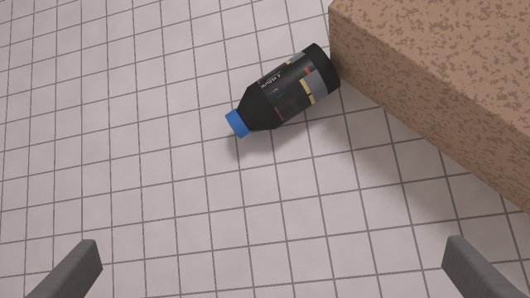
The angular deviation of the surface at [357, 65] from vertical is 0°.
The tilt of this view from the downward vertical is 17°.
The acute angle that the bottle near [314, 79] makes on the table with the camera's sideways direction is 31°.
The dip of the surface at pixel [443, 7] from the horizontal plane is 0°.
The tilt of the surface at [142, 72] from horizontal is 0°.
